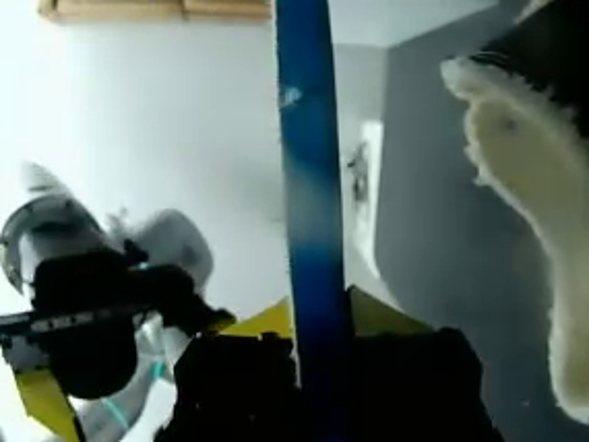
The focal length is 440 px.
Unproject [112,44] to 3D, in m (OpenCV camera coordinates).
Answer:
(-0.691, -0.623, 1.435)

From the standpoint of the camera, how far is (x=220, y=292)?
1.695m

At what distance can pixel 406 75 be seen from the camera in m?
0.570

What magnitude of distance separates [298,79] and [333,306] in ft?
0.139

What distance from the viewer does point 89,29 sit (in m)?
1.417

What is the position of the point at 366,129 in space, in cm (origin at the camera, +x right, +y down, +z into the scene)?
(24.7, -31.3, 146.4)

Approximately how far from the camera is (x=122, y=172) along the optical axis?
1.552 meters

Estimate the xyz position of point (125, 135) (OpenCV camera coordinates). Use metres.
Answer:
(-0.631, -0.295, 1.518)

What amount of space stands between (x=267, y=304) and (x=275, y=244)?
0.258 m

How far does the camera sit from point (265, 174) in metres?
1.571

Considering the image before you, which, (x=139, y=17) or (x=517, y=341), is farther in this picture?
(x=139, y=17)

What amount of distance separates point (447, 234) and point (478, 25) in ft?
0.679

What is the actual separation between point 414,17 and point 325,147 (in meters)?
0.400

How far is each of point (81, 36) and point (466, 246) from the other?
1.588 meters

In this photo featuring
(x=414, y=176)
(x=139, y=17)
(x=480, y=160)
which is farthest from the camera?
(x=139, y=17)

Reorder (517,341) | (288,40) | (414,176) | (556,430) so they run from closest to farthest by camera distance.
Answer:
(288,40) < (556,430) < (517,341) < (414,176)

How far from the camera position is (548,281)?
0.248m

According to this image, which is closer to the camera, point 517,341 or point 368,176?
point 517,341

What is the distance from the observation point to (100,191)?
5.140 feet

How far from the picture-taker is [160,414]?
1.734m

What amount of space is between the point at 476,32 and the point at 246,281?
1.443 m

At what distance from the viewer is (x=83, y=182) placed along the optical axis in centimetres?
155.6

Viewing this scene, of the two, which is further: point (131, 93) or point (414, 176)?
point (131, 93)
